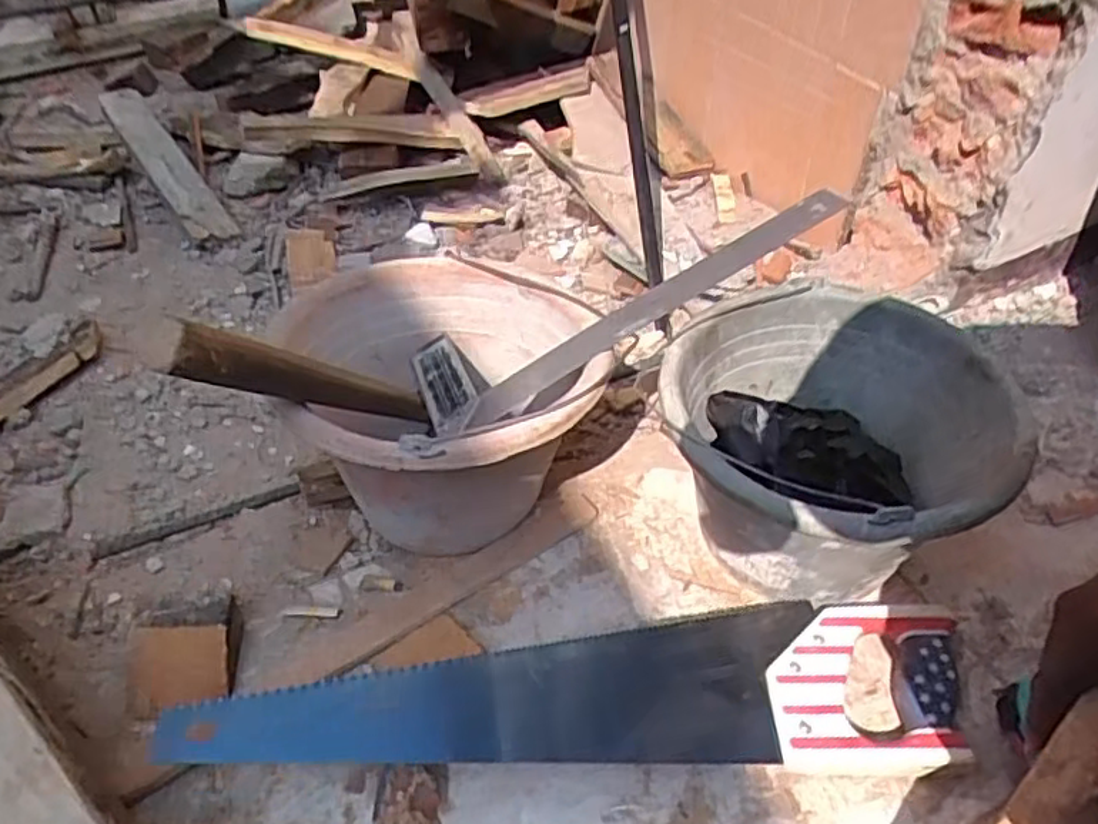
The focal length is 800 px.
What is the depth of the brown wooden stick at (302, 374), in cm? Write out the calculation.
Edges: (142, 349), (428, 420)
True size ≈ 19.9 cm
Size in the image = √((428 − 142)² + (420 − 349)²) = 295 px
Depth = focal length × true size / size in the image = 800 × 19.9 / 295 = 54.0 cm
